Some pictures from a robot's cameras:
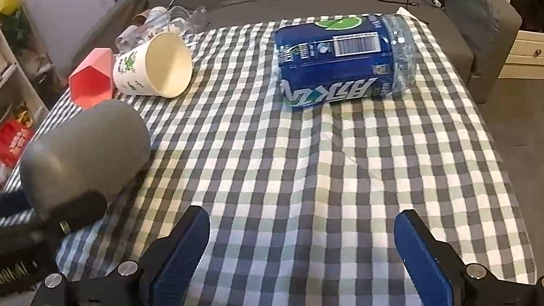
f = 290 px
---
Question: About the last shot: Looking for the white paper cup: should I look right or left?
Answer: left

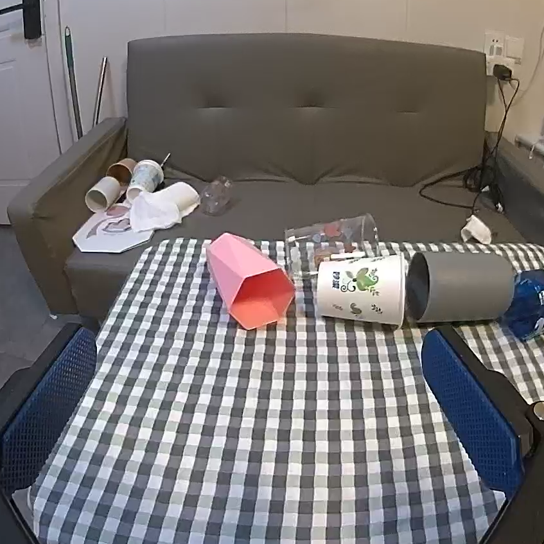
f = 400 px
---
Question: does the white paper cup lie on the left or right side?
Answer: right

